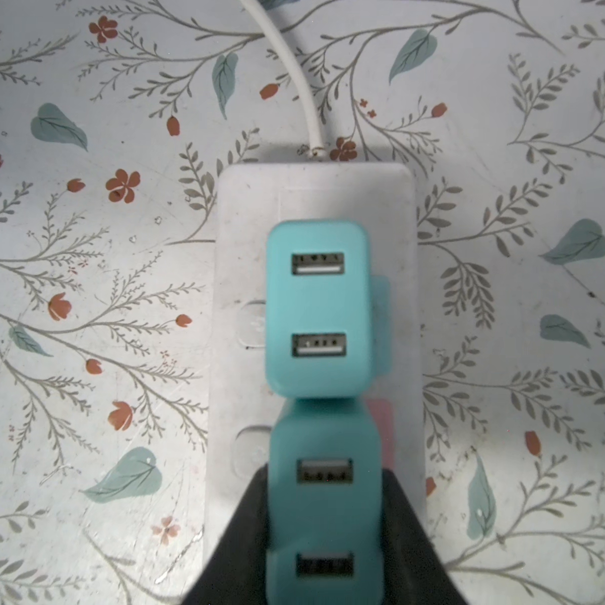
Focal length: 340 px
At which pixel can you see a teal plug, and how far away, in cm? (324, 523), 7.4 cm
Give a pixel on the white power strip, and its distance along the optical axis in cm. (237, 251), 12.9 cm
